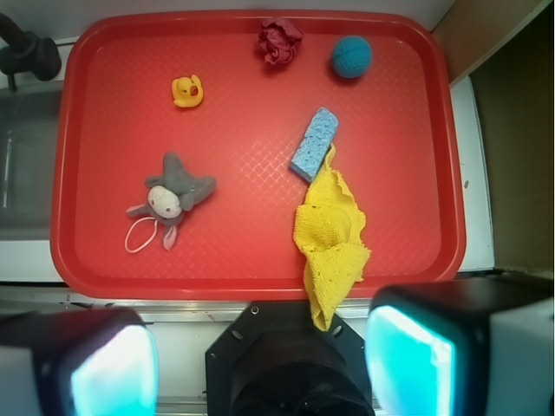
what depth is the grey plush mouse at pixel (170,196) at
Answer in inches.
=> Approximately 11 inches
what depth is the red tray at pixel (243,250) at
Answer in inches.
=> Approximately 12 inches
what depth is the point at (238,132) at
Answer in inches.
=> Approximately 12 inches
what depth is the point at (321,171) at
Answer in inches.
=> Approximately 12 inches
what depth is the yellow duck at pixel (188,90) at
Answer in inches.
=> Approximately 12 inches
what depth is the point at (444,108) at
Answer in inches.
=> Approximately 12 inches
